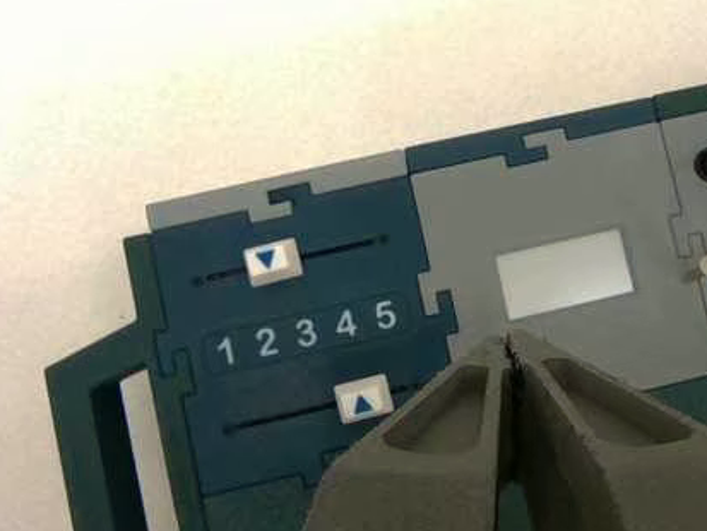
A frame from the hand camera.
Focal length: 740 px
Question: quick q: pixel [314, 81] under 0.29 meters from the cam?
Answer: no

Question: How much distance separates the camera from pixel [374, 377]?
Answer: The camera sees pixel [374, 377] at a depth of 0.279 meters.

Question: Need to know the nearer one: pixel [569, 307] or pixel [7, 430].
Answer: Measured from the camera, the closer of pixel [569, 307] and pixel [7, 430] is pixel [569, 307].

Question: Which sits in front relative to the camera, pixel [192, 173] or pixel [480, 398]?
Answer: Looking at pixel [192, 173] and pixel [480, 398], the camera sits closer to pixel [480, 398].

